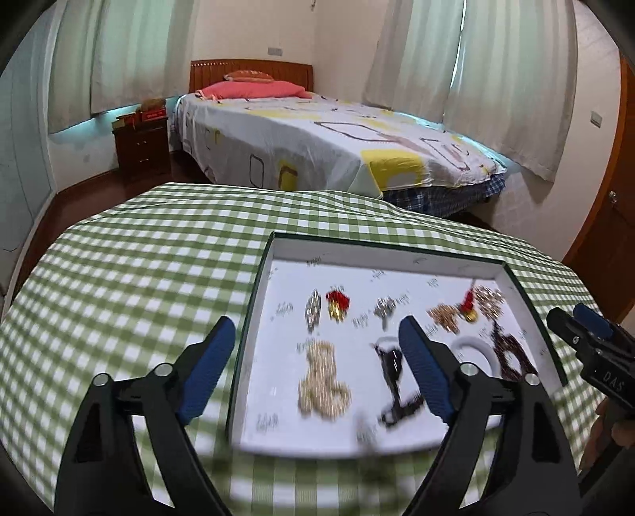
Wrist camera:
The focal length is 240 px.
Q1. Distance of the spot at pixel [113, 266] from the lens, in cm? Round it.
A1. 23 centimeters

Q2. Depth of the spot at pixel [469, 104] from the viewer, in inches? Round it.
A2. 47 inches

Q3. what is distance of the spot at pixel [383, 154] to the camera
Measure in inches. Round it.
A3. 19 inches

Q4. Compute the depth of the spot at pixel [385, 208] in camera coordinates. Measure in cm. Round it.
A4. 45 centimeters

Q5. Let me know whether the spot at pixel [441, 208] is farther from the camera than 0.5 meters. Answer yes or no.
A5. Yes

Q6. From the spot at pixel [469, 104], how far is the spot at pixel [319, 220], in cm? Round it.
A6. 164 centimeters

